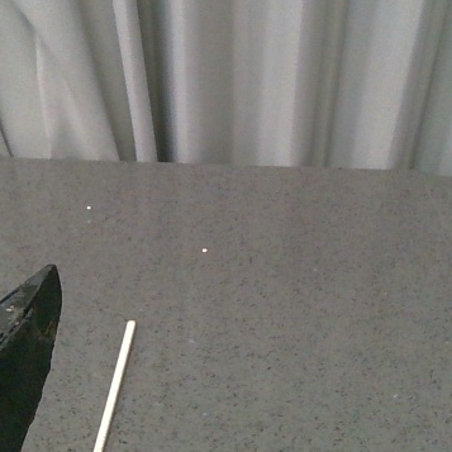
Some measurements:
to reach the chopsticks @ (110, 405) the gripper should move how much each direction in its frame
Measure in centimeters. Number only. Positive means right and up and forward. Answer: (-9.1, -28.1, +16.4)
